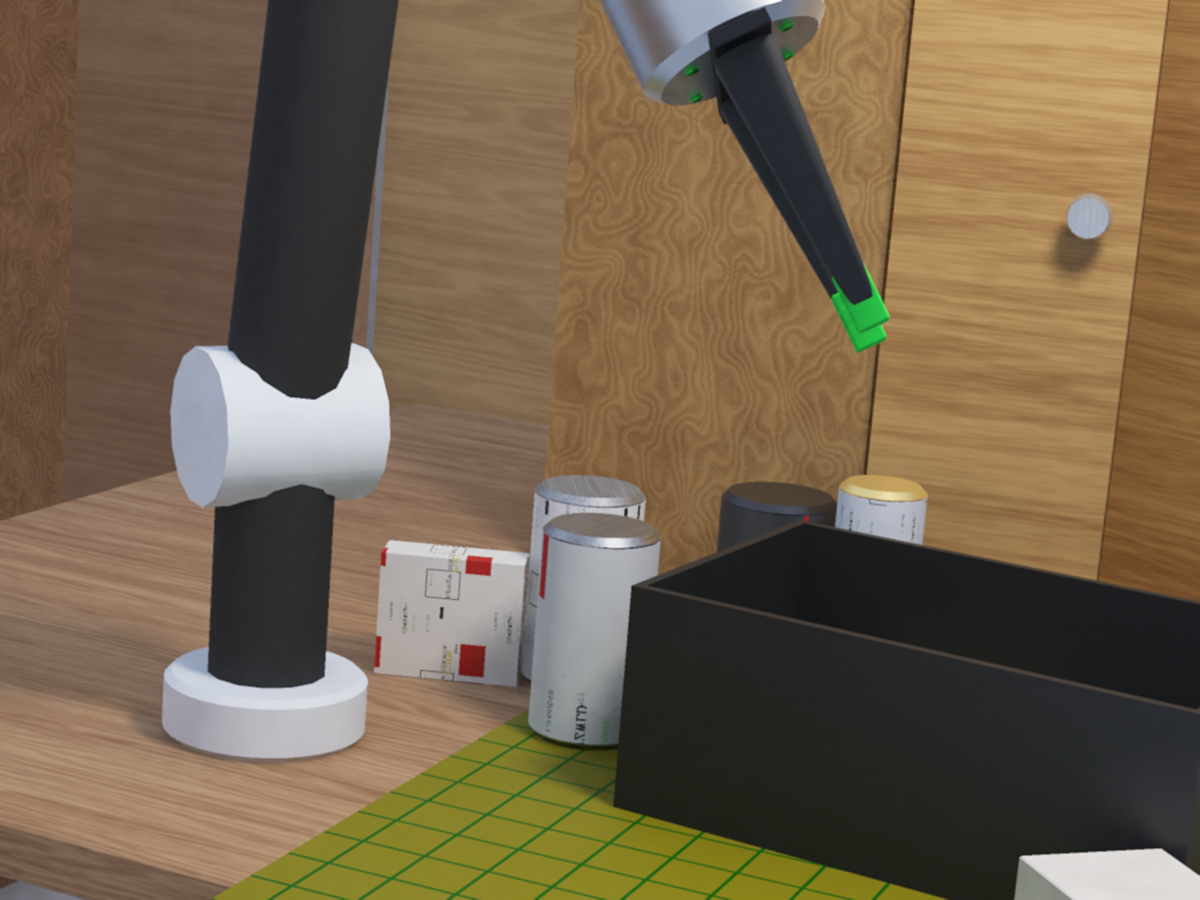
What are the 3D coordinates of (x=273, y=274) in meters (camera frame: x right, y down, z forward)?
(-0.168, -0.090, 1.261)

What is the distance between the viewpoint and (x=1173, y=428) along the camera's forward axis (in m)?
1.74

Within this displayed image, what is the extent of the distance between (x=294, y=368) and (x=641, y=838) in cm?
30.1

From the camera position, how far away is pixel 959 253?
4.940 feet

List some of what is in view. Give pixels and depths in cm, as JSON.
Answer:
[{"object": "can", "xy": [586, 625], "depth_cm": 134.9}]

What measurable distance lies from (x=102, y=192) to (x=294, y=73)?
1.97m

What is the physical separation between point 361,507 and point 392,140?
9.871 ft

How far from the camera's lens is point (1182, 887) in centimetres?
108.6

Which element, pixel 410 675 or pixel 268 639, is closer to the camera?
pixel 268 639

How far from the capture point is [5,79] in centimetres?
247.4

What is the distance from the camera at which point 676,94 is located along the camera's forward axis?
88.2cm

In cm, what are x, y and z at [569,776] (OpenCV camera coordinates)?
(-1.6, 17.6, 132.4)

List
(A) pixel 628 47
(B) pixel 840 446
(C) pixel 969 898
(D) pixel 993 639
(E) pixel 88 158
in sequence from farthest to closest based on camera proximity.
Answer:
(E) pixel 88 158, (B) pixel 840 446, (D) pixel 993 639, (C) pixel 969 898, (A) pixel 628 47

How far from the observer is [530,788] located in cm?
130.1

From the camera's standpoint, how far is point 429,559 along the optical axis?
145.8 centimetres

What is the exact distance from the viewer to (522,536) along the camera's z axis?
183.2 centimetres

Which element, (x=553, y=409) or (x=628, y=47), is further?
(x=553, y=409)

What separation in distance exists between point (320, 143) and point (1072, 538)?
55.7 cm
